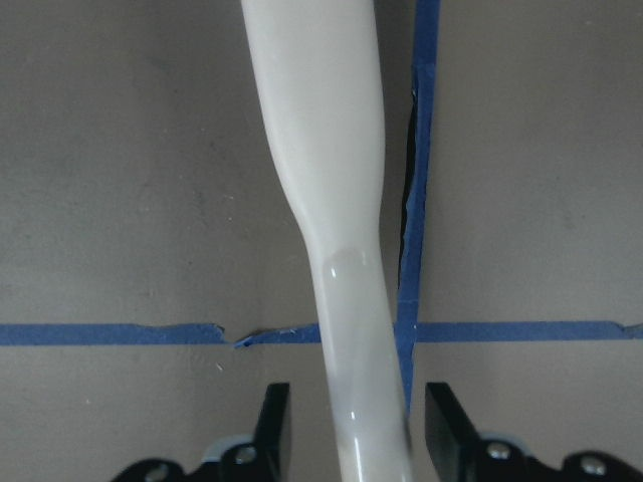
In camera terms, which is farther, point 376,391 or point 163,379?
point 163,379

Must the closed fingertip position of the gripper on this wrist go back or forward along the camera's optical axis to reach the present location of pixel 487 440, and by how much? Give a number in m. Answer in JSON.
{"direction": "back", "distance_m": 0.044}

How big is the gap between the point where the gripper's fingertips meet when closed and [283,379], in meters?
0.065

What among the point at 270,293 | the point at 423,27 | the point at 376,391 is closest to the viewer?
the point at 376,391

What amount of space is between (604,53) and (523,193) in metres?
0.067

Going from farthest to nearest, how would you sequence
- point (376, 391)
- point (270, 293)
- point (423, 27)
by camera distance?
point (270, 293) → point (423, 27) → point (376, 391)

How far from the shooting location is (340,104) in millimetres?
143

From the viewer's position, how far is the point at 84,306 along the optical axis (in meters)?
0.201

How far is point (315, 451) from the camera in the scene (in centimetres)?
22.6

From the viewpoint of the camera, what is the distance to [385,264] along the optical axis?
0.681ft

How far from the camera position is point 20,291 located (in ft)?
0.647

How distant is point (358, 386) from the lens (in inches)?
5.74

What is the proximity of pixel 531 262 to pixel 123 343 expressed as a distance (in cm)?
18.9

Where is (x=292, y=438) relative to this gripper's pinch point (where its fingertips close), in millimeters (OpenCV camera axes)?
(-27, 37, 64)

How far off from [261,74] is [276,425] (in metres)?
0.102

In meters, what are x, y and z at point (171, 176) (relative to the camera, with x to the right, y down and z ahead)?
(-0.065, -0.026, 0.192)

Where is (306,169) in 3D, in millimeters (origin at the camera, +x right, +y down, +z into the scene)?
(-6, -22, 146)

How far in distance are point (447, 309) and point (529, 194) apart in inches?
2.51

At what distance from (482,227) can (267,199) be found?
0.096 m

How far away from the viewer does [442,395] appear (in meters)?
0.145

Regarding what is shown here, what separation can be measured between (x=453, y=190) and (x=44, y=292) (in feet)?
0.596

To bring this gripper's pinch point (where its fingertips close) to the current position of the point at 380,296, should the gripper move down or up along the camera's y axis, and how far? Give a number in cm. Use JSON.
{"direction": "up", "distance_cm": 4.1}

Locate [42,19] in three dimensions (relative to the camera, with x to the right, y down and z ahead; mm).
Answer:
(-108, -83, 176)

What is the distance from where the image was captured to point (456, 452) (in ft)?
0.386

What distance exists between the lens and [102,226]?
0.194 m

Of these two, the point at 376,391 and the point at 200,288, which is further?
the point at 200,288
